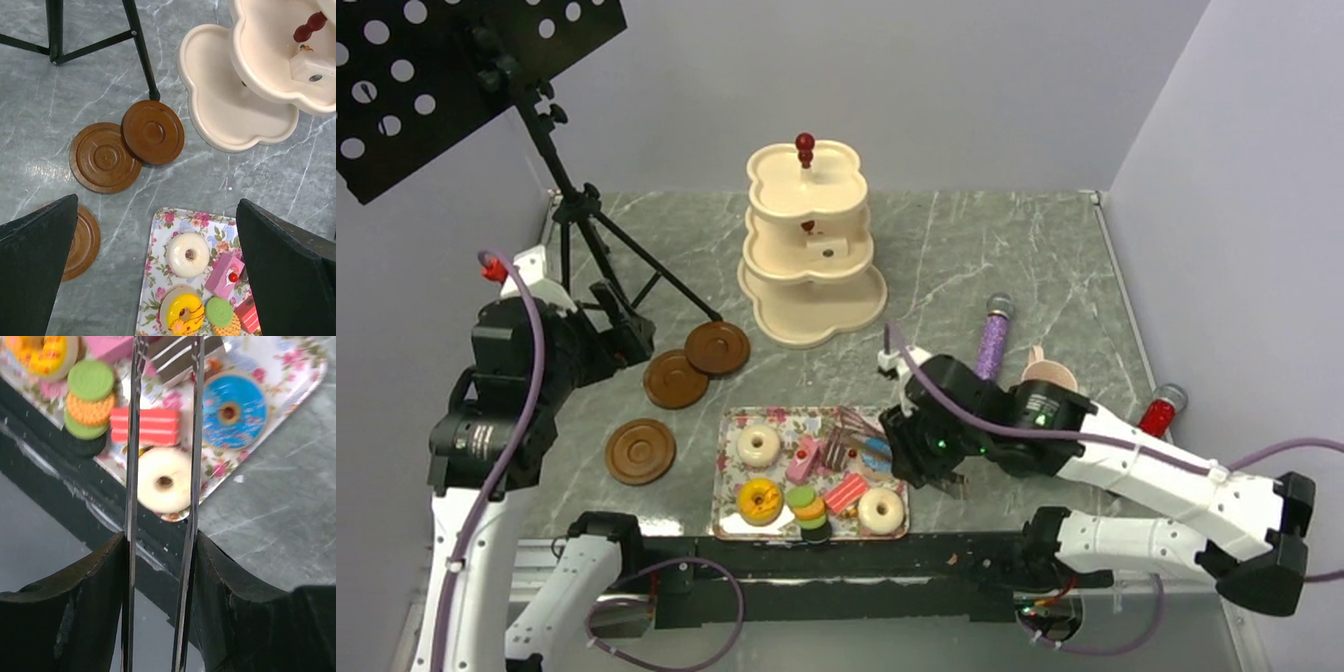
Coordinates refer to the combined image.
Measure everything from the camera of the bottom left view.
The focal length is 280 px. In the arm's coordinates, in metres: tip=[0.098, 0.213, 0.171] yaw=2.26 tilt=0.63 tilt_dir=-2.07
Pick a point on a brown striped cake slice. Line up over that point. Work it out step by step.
Brown striped cake slice: pixel (179, 353)
Going straight down, the gripper lands at: (205, 478)
Gap right in the image ≈ -0.022 m
Gap up in the image ≈ 0.115 m
Image right, in the arm's axes = (cos(yaw), sin(yaw)) = (cos(2.26), sin(2.26)) = (-0.636, 0.772)
Image up, in the arm's axes = (-sin(yaw), cos(yaw)) = (-0.772, -0.636)
Move = gap right × image right + gap up × image up = -0.022 × (-0.636, 0.772) + 0.115 × (-0.772, -0.636) = (-0.075, -0.090) m
New position = tip + move = (0.098, 0.213) + (-0.075, -0.090) = (0.023, 0.123) m
Distance to move = √((-0.075)² + (-0.090)²) = 0.117 m
Lined up to begin with (within 0.02 m)? 0.117 ≥ 0.02, so no
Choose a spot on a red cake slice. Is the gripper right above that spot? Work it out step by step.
Red cake slice: pixel (145, 426)
Going straight down, the gripper lands at: (205, 478)
Gap right in the image ≈ -0.054 m
Gap up in the image ≈ 0.055 m
Image right, in the arm's axes = (cos(yaw), sin(yaw)) = (cos(2.26), sin(2.26)) = (-0.636, 0.772)
Image up, in the arm's axes = (-sin(yaw), cos(yaw)) = (-0.772, -0.636)
Move = gap right × image right + gap up × image up = -0.054 × (-0.636, 0.772) + 0.055 × (-0.772, -0.636) = (-0.008, -0.077) m
New position = tip + move = (0.098, 0.213) + (-0.008, -0.077) = (0.090, 0.136) m
Distance to move = √((-0.008)² + (-0.077)²) = 0.077 m
Lined up (within 0.02 m)? 0.077 ≥ 0.02, so no
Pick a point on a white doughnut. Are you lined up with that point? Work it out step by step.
White doughnut: pixel (163, 479)
Going straight down, the gripper lands at: (205, 478)
Gap right in the image ≈ -0.039 m
Gap up in the image ≈ 0.002 m
Image right, in the arm's axes = (cos(yaw), sin(yaw)) = (cos(2.26), sin(2.26)) = (-0.636, 0.772)
Image up, in the arm's axes = (-sin(yaw), cos(yaw)) = (-0.772, -0.636)
Move = gap right × image right + gap up × image up = -0.039 × (-0.636, 0.772) + 0.002 × (-0.772, -0.636) = (0.023, -0.031) m
New position = tip + move = (0.098, 0.213) + (0.023, -0.031) = (0.121, 0.182) m
Distance to move = √(0.023² + (-0.031)²) = 0.039 m
Lined up (within 0.02 m)? 0.039 ≥ 0.02, so no
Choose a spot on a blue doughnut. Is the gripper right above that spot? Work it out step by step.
Blue doughnut: pixel (230, 409)
Going straight down, the gripper lands at: (205, 478)
Gap right in the image ≈ 0.024 m
Gap up in the image ≈ 0.068 m
Image right, in the arm's axes = (cos(yaw), sin(yaw)) = (cos(2.26), sin(2.26)) = (-0.636, 0.772)
Image up, in the arm's axes = (-sin(yaw), cos(yaw)) = (-0.772, -0.636)
Move = gap right × image right + gap up × image up = 0.024 × (-0.636, 0.772) + 0.068 × (-0.772, -0.636) = (-0.068, -0.025) m
New position = tip + move = (0.098, 0.213) + (-0.068, -0.025) = (0.030, 0.188) m
Distance to move = √((-0.068)² + (-0.025)²) = 0.072 m
Lined up (within 0.02 m)? 0.072 ≥ 0.02, so no
